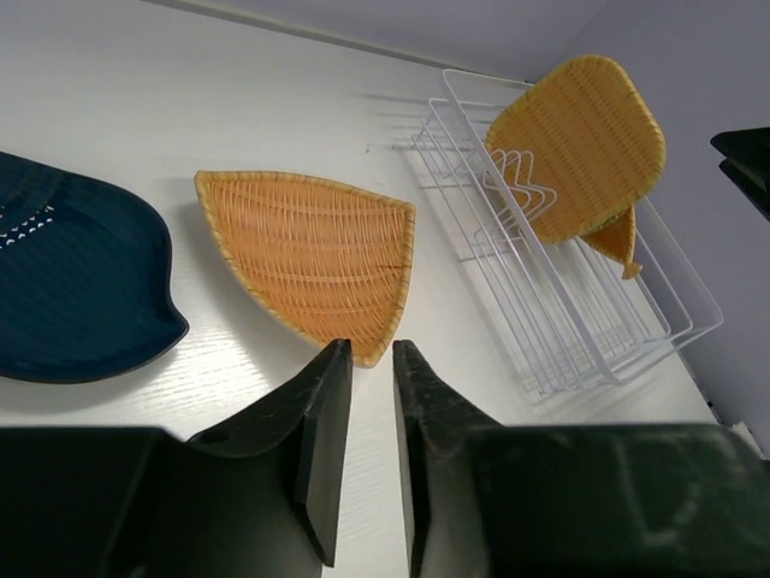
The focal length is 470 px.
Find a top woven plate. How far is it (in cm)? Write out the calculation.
Location: (319, 247)
Edges: (214, 233), (407, 291)
Size in pixels = sqrt((407 - 214)^2 + (291 - 233)^2) = 202 px
Actual size: about 18.0 cm
Distance = focal length * actual size / size in pixels = 470 * 18.0 / 202 = 41.9 cm
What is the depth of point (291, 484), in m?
0.075
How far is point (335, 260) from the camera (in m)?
0.437
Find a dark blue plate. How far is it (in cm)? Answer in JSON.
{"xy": [89, 313], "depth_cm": 33.0}
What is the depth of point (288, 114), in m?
0.551
